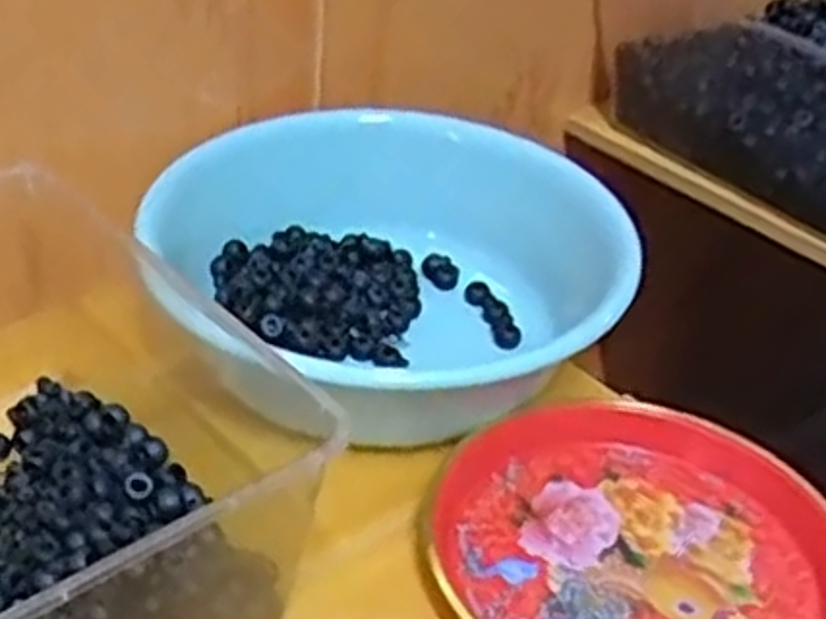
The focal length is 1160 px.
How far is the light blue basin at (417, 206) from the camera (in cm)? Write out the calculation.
Opposite edges: (243, 125), (530, 400)
True size ≈ 26.4 cm
Apparent size = √((530 − 243)² + (400 − 125)²) = 397 px
Distance from the camera = focal length × true size / apparent size = 1160 × 26.4 / 397 = 77.1 cm
